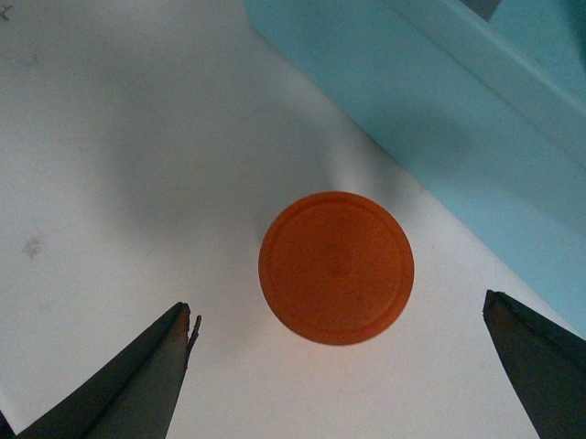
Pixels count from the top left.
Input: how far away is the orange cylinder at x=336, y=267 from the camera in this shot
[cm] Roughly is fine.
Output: 11 centimetres
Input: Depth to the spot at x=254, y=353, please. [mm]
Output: 177 millimetres
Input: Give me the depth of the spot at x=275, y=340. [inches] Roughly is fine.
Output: 7 inches
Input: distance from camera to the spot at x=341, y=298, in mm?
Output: 105 millimetres
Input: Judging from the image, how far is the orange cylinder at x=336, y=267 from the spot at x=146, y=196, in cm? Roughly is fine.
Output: 13 centimetres
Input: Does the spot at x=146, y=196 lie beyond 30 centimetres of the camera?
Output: No
